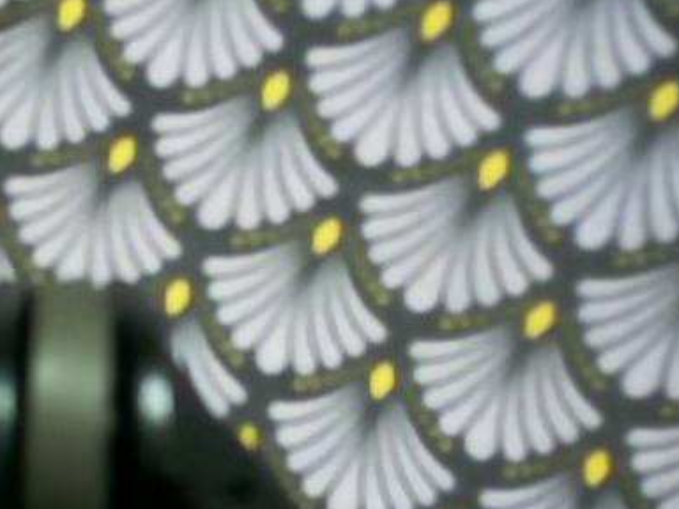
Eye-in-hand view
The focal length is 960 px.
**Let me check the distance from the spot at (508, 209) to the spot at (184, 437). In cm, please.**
10.2

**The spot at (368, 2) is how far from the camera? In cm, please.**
18.1

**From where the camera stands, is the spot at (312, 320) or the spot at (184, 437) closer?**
spot at (184, 437)

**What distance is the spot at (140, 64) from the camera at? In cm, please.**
17.5

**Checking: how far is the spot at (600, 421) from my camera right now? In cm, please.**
18.3

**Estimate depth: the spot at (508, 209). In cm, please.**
18.3

